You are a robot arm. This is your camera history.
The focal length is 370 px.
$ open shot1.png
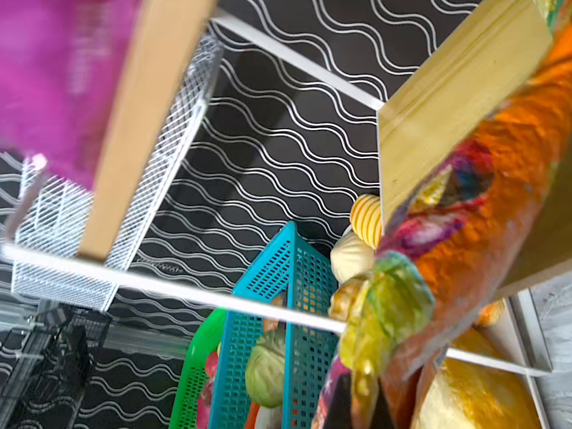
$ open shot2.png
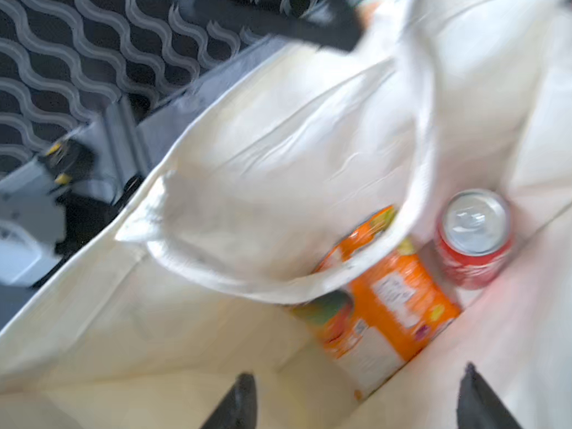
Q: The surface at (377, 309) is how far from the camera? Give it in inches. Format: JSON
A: {"result_in": 13.3}
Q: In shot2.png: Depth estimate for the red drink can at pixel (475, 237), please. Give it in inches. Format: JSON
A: {"result_in": 11.0}
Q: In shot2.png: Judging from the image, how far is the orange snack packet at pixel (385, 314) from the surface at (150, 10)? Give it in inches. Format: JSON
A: {"result_in": 20.1}
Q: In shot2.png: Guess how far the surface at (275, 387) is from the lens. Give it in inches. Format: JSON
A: {"result_in": 15.2}
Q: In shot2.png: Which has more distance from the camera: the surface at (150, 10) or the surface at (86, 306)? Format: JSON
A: {"result": "surface at (150, 10)"}
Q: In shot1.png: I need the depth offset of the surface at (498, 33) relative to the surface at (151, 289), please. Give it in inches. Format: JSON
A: {"result_in": 1.2}
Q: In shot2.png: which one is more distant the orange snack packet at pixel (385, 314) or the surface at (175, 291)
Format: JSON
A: {"result": "orange snack packet at pixel (385, 314)"}
